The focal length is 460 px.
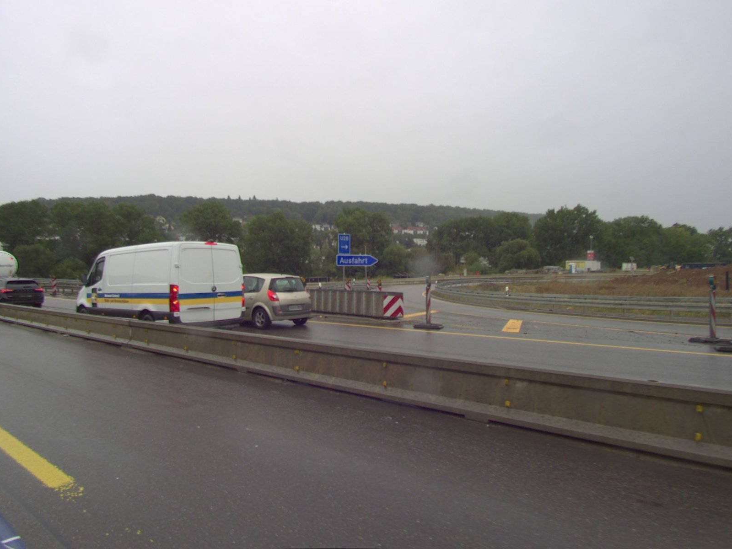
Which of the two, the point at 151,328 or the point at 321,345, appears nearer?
the point at 151,328

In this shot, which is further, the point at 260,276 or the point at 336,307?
the point at 336,307

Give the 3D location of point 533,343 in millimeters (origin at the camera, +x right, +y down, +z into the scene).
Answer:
(3666, 1478, 10330)

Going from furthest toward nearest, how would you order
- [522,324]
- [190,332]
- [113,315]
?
[522,324] > [113,315] > [190,332]

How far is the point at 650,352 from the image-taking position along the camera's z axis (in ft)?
29.8

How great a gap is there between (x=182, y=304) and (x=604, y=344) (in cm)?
897

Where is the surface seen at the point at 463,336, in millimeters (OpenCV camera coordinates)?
(2444, 1509, 11738)

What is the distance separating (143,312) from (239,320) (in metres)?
2.34

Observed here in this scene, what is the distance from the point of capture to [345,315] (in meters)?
17.4

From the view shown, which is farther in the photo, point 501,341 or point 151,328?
point 501,341

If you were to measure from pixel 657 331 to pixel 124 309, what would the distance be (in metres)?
14.3

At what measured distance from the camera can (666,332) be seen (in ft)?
43.5

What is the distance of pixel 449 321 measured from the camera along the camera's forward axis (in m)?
16.5

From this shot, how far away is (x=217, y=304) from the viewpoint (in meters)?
9.34

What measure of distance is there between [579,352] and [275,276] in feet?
26.2

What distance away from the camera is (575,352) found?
9.21 meters

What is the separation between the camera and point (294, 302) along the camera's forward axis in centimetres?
1256

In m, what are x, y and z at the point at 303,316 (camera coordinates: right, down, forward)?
(-1.76, 1.14, 12.70)

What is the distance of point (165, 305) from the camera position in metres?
9.53

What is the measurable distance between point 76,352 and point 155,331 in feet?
5.57

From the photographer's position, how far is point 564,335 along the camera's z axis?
11.9m

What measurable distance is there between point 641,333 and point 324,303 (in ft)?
28.4

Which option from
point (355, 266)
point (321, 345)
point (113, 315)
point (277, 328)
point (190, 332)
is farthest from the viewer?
point (355, 266)
